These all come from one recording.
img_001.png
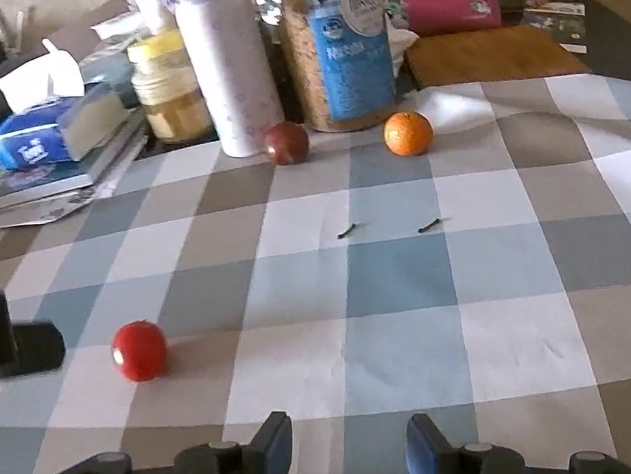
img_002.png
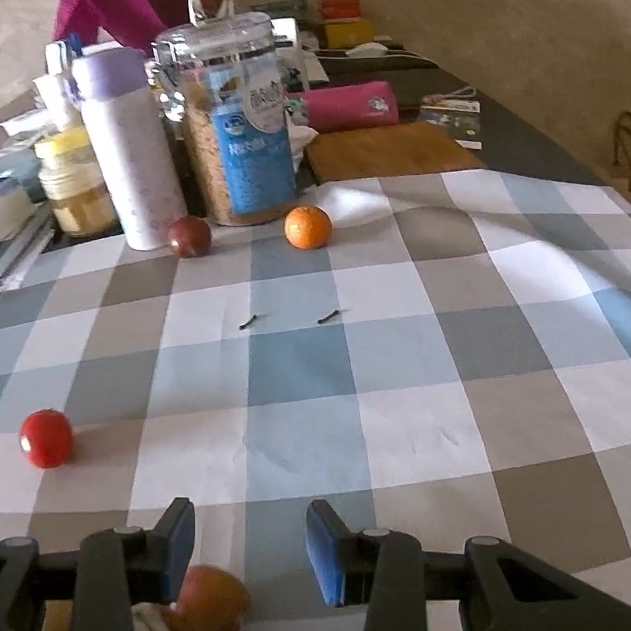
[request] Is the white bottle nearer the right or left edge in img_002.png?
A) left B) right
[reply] A)
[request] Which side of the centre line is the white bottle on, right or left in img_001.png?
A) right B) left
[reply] B)
